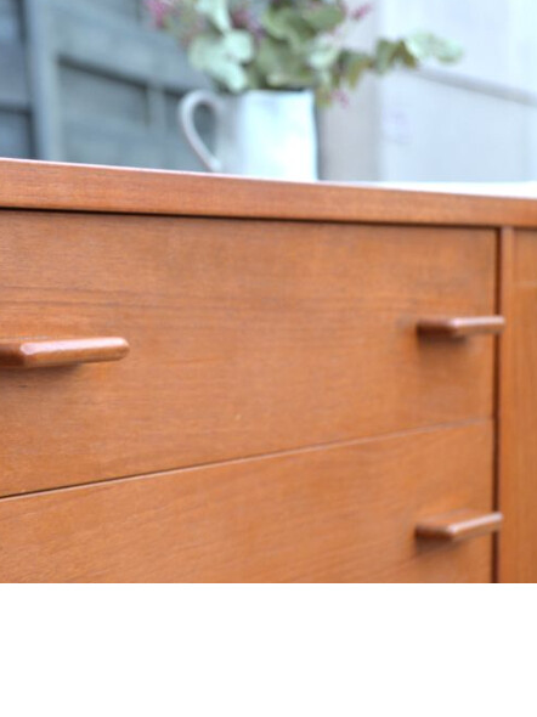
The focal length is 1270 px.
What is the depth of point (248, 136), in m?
1.308
